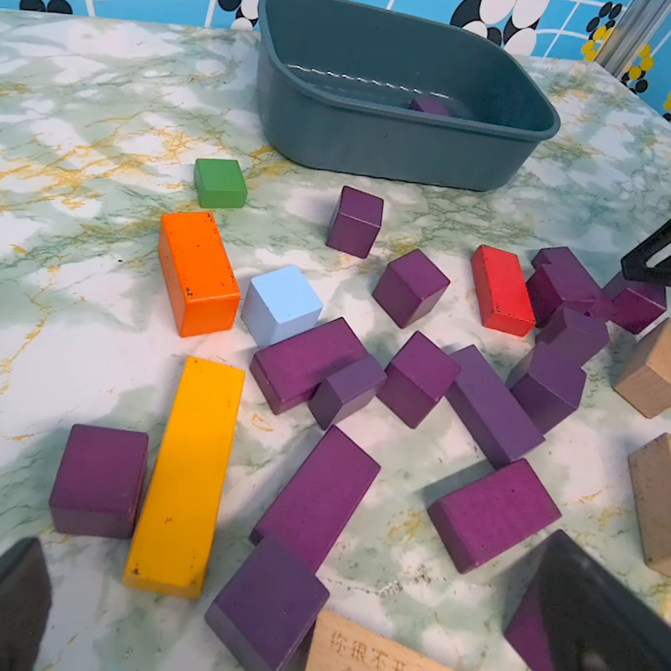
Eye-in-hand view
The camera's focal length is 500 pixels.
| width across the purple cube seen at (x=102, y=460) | 3.1 centimetres. |
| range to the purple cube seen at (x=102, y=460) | 19.0 centimetres. |
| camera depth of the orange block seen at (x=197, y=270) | 25.9 centimetres. |
